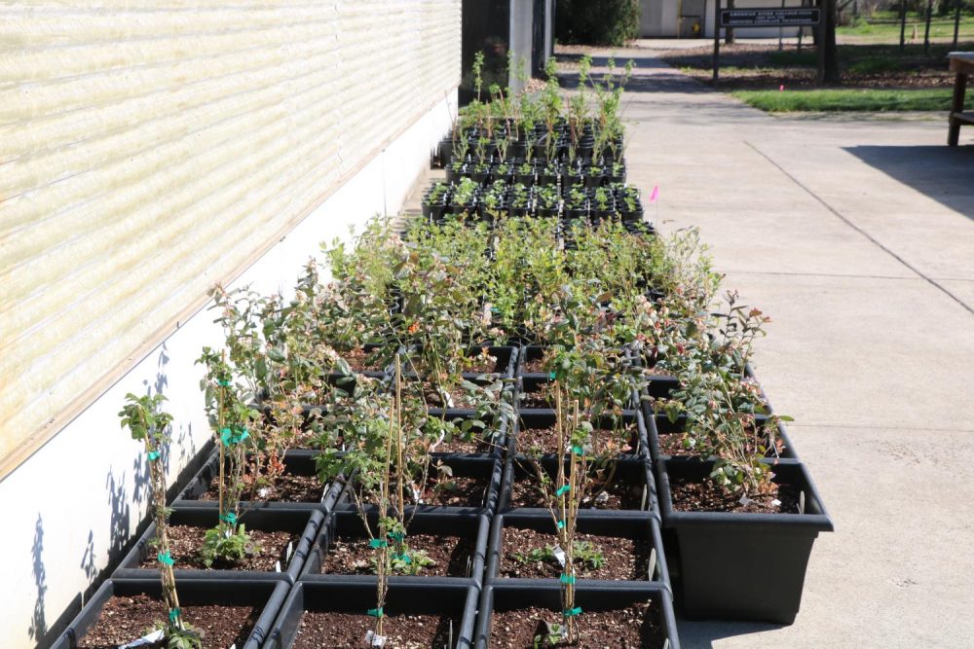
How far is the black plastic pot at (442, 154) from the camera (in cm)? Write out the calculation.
Endpoints: (447, 137), (439, 168)
Physical span ≈ 35.0 cm
Span in pixels = √((447 − 439)² + (168 − 137)²) = 32 px
Focal length ≈ 1030 px
Distance from the camera = focal length × physical span ÷ span in pixels = 1030 × 35.0 ÷ 32 = 1126.6 cm
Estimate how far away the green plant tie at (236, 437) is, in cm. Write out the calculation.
Endpoints: (220, 438), (248, 432)
Physical span ≈ 8.5 cm
Span in pixels = √((248 − 220)² + (438 − 432)²) = 29 px
Distance from the camera = focal length × physical span ÷ span in pixels = 1030 × 8.5 ÷ 29 = 301.9 cm
